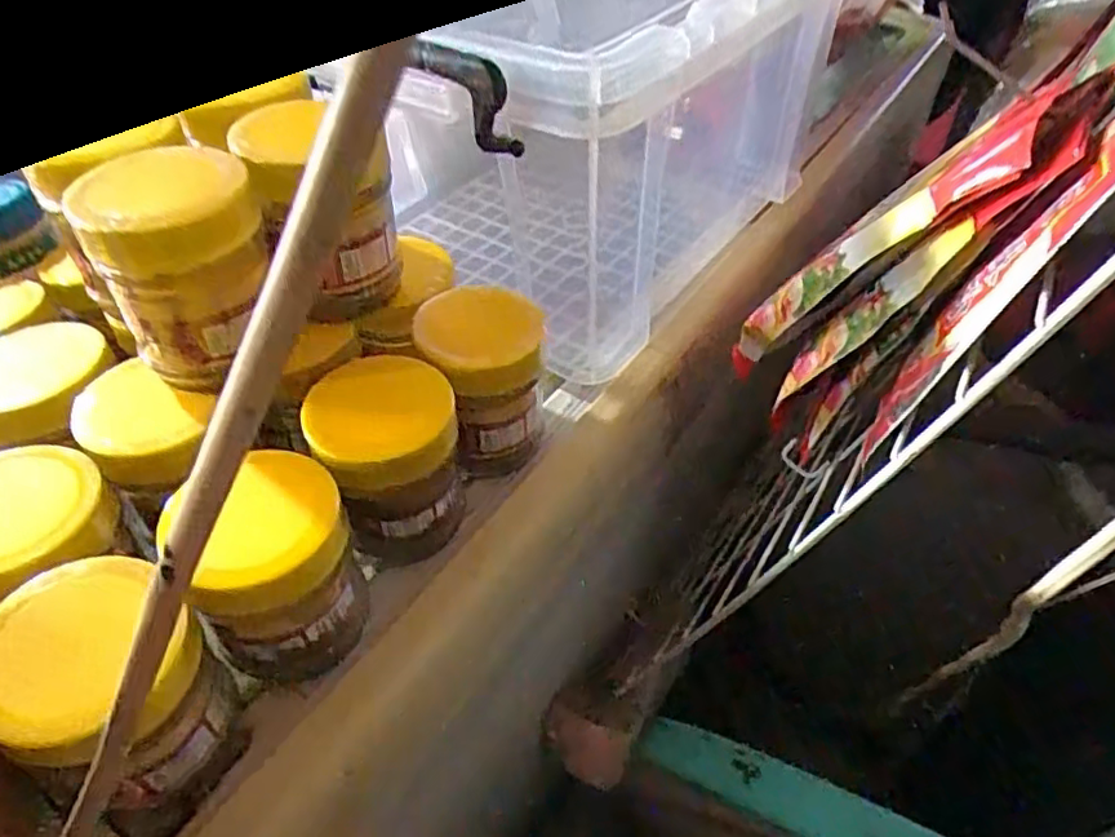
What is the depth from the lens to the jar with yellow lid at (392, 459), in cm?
35.4
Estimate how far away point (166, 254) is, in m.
0.275
